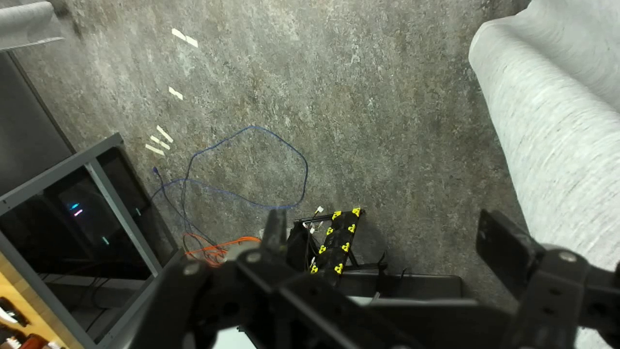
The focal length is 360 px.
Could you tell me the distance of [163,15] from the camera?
1498mm

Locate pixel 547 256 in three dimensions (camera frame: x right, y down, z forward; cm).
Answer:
(7.6, 2.6, 11.5)

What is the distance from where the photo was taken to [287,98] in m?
1.518

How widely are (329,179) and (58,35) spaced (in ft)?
4.843

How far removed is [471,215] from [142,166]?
5.780 ft

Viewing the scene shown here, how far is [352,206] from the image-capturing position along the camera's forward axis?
1704 mm

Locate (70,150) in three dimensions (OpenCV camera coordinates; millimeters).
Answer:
(-1467, -154, 2172)

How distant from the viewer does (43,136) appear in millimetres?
2161

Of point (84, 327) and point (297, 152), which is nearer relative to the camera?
point (297, 152)

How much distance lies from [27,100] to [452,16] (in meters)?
2.261

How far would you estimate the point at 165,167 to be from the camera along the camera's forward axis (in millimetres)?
1996

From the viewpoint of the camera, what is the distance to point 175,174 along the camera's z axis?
2.005 meters

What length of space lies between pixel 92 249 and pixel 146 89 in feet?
3.020

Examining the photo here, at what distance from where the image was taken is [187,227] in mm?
2219

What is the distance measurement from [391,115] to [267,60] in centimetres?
55.0

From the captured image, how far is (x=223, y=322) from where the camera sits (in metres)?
0.116

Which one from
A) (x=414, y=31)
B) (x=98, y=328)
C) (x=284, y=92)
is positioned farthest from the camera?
(x=98, y=328)

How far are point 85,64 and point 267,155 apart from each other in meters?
1.027

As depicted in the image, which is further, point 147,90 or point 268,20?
point 147,90

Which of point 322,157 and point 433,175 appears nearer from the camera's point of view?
point 433,175

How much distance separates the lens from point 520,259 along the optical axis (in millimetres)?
127

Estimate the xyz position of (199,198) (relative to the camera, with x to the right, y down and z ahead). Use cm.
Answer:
(-63.9, 13.3, 203.9)

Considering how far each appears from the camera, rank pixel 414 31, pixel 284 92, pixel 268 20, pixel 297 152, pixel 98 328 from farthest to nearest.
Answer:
pixel 98 328 → pixel 297 152 → pixel 284 92 → pixel 268 20 → pixel 414 31
